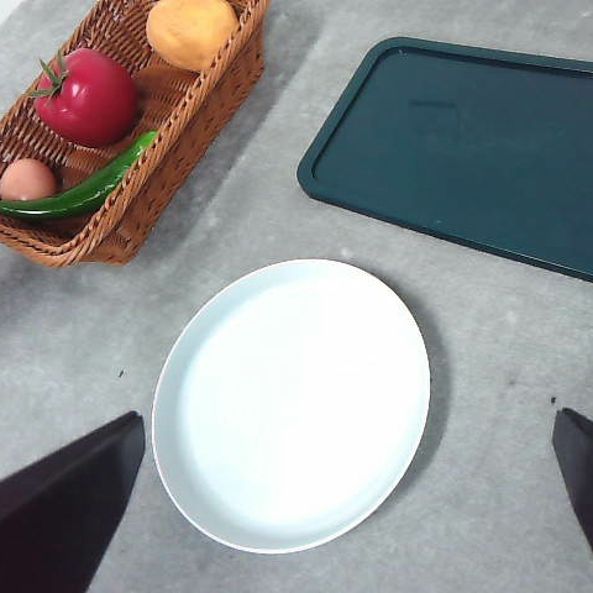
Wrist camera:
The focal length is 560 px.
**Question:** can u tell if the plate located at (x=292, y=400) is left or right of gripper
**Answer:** Relative to the gripper, the plate located at (x=292, y=400) is on the left.

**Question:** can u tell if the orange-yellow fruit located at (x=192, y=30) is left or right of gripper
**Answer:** Relative to the gripper, the orange-yellow fruit located at (x=192, y=30) is on the left.

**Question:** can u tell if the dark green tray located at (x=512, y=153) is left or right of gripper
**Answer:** Relative to the gripper, the dark green tray located at (x=512, y=153) is on the right.

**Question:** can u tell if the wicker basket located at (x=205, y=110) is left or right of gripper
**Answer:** Relative to the gripper, the wicker basket located at (x=205, y=110) is on the left.

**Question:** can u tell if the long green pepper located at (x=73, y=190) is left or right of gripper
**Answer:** Relative to the gripper, the long green pepper located at (x=73, y=190) is on the left.

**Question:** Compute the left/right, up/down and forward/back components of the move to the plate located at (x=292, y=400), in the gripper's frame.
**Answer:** In the end effector's own frame, reaching the plate located at (x=292, y=400) takes a move of 1.4 in left, 4.8 in down and 8.0 in forward.

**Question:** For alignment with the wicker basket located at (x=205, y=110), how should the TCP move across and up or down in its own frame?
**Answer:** Aligning the claw with the wicker basket located at (x=205, y=110) in the gripper frame takes 4.6 in left and 1.9 in up.

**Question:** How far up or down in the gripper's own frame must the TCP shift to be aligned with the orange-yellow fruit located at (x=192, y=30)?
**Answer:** For the arm to point straight at the orange-yellow fruit located at (x=192, y=30), its up/down shift in gripper coordinates is 4.3 in up.

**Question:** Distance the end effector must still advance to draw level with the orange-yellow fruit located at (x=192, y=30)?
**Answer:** The forward offset of the orange-yellow fruit located at (x=192, y=30) from the gripper's fingertips along the gripper's axis is 16.1 in.

